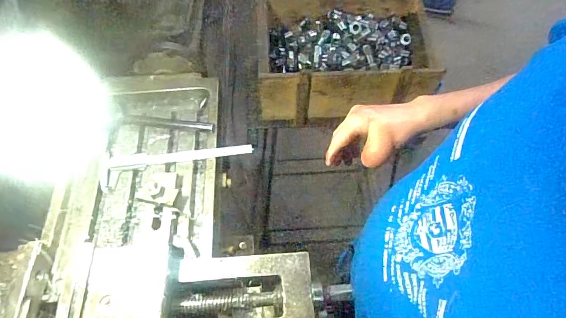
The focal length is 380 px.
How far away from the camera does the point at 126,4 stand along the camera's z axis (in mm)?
1040

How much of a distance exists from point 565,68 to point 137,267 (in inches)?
19.83

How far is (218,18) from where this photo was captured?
41.81 inches

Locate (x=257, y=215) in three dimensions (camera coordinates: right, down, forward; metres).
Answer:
(-0.052, 0.117, 0.801)

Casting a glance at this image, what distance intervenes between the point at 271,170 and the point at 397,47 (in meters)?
0.38

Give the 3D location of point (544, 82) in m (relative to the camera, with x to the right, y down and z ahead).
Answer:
(0.205, -0.060, 0.286)

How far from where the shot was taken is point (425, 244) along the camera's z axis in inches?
12.06

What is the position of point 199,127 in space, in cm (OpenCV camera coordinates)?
(-13.5, -5.1, 63.3)

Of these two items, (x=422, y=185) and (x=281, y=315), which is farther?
(x=281, y=315)

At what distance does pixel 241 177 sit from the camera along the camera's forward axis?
80.9cm

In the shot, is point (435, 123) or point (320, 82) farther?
point (320, 82)

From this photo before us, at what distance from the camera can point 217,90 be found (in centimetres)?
67.6

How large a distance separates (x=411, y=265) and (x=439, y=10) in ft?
2.28

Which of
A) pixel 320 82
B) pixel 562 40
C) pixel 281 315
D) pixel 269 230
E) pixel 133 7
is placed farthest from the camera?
pixel 133 7

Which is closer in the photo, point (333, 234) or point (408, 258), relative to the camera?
point (408, 258)

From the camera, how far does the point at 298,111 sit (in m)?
0.76

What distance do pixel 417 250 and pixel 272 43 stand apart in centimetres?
65.5

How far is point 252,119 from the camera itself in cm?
80.2

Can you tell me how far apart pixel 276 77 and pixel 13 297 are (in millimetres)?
482

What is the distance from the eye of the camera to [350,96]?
2.457 ft

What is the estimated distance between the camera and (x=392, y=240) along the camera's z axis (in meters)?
0.35

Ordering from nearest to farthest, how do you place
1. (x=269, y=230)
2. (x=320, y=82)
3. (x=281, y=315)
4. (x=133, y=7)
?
(x=281, y=315)
(x=320, y=82)
(x=269, y=230)
(x=133, y=7)

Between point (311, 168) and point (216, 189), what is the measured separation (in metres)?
0.27
